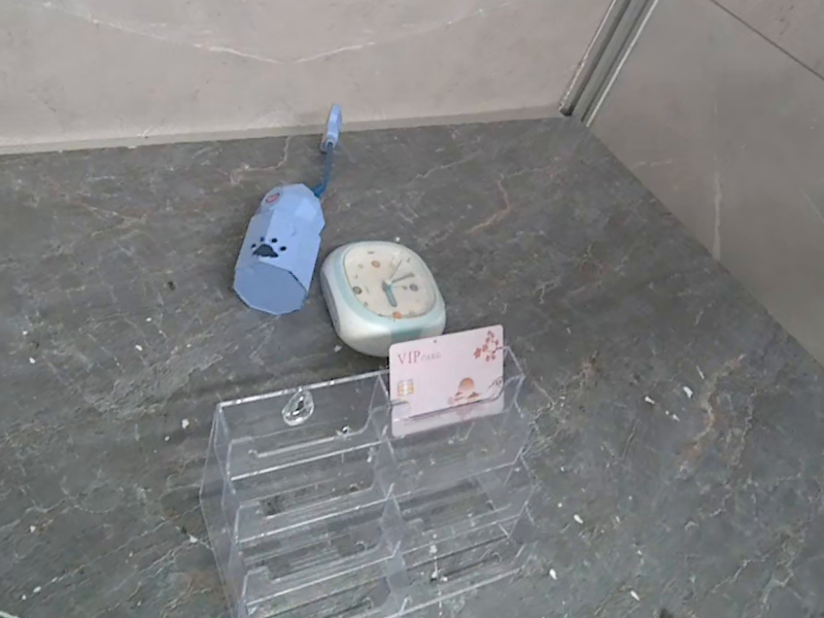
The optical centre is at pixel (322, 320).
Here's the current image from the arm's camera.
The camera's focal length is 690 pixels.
Q1. xyz of the card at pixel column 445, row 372 relative to the camera, in cm, axes x right, y down, z forward.
A1. (7.6, 4.5, 43.6)

Q2. Output the position of the rounded white-and-blue clock relative to the camera: x, y, z in cm, axes x right, y down, z forward.
A2. (4.8, 0.2, 56.1)

